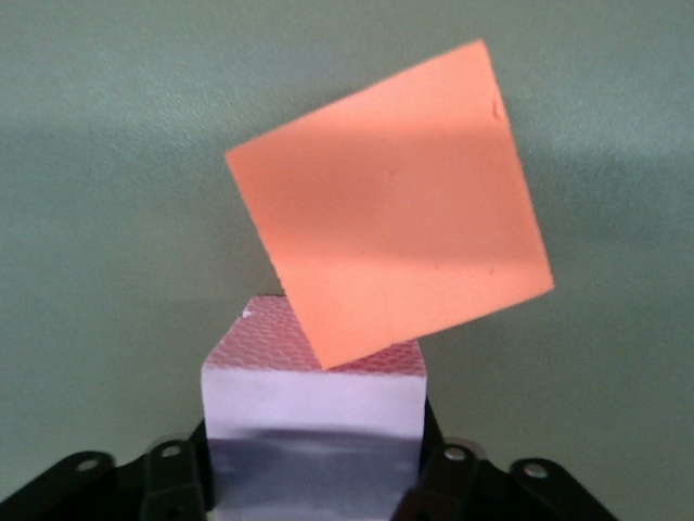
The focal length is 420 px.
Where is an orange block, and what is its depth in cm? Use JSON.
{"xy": [388, 203], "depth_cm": 9.4}
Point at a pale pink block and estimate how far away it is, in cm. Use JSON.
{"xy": [315, 444], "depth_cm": 11.6}
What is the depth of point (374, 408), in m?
0.112
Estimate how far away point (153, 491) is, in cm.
9.0
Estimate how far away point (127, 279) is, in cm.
16.6
